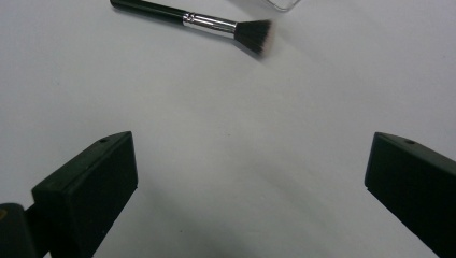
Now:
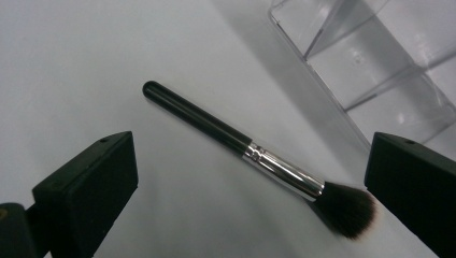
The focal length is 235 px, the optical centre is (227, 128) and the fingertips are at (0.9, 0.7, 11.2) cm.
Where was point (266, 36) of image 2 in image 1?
out of view
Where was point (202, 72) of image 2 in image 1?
out of view
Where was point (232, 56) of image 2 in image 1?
out of view
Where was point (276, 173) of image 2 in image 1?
[206, 25]
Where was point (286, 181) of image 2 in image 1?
[212, 28]
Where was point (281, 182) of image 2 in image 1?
[210, 31]
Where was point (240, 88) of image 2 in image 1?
out of view
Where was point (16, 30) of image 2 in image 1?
out of view
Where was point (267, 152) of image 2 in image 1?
[196, 15]
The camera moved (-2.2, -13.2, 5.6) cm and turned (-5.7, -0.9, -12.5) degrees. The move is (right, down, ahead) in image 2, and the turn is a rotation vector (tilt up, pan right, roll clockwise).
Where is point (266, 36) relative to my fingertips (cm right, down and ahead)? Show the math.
In image 1: out of view, so can't triangulate
Estimated depth ~ 15.4 cm
Right of the camera = (x - centre x) * depth / focal length = (266 - 227) * 15.4 / 235 = 2.6 cm
Down from the camera = (y - centre y) * depth / focal length = (36 - 128) * 15.4 / 235 = -6.0 cm
From the fingertips = (right, down, depth) - fingertips = (2.6, -6.0, 15.4) - (0.9, 0.7, 11.2) = (1.7, -6.7, 4.2) cm
Would closing now pinch that exact spot? no
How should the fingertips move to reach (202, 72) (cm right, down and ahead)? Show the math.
In image 1: out of view, so can't triangulate
Estimated depth ~ 15.2 cm
Right of the camera = (x - centre x) * depth / focal length = (202 - 227) * 15.2 / 235 = -1.6 cm
Down from the camera = (y - centre y) * depth / focal length = (72 - 128) * 15.2 / 235 = -3.6 cm
From the fingertips = (right, down, depth) - fingertips = (-1.6, -3.6, 15.2) - (0.9, 0.7, 11.2) = (-2.5, -4.3, 4.0) cm
Would closing now pinch that exact spot? no
